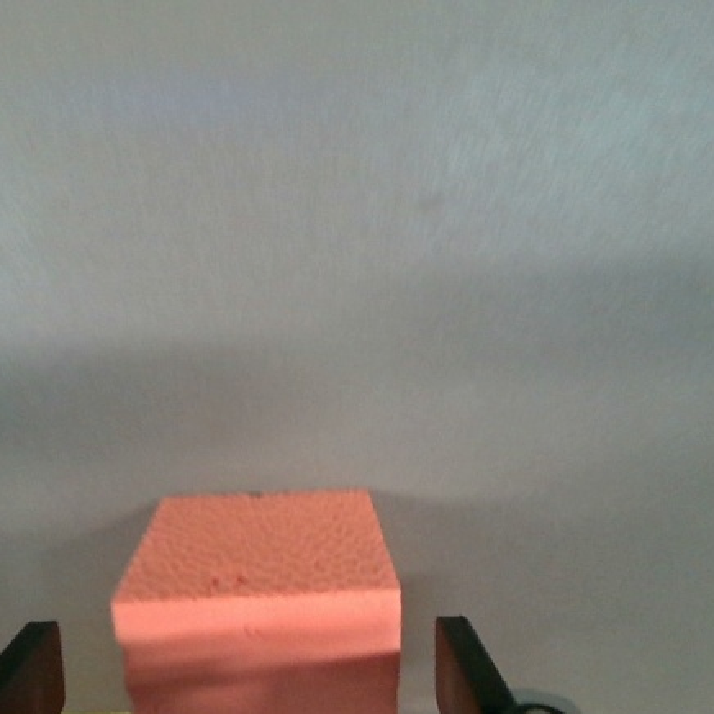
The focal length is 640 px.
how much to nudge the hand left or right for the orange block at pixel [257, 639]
right 4 mm
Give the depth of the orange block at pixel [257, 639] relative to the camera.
about 125 mm
